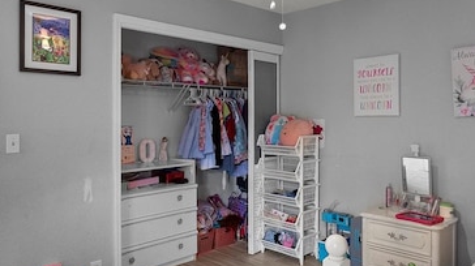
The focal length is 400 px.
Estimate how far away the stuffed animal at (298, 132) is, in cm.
372.7
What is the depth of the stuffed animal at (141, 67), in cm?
357.6
